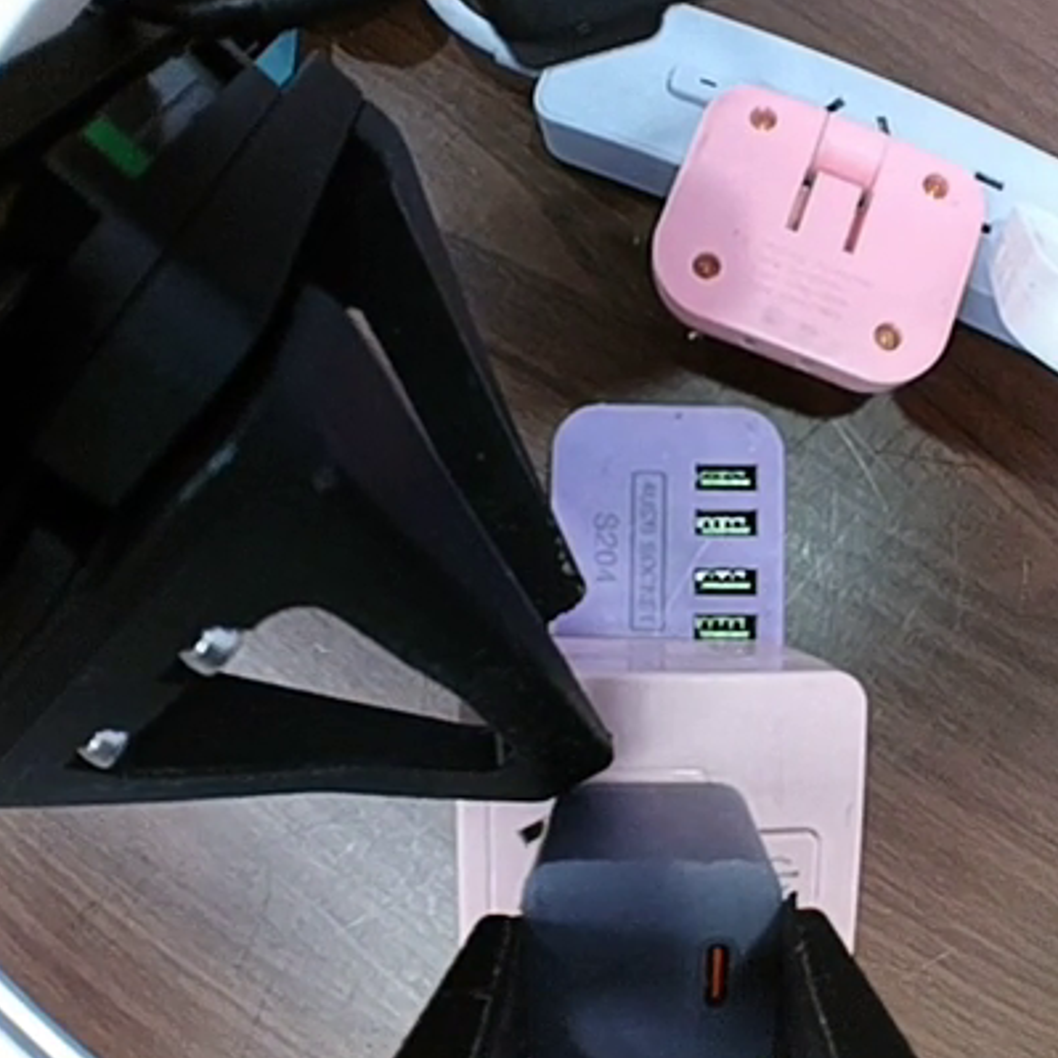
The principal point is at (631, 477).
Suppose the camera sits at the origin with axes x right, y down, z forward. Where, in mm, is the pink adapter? 38, -48, 179
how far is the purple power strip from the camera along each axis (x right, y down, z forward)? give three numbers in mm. 7, 4, 186
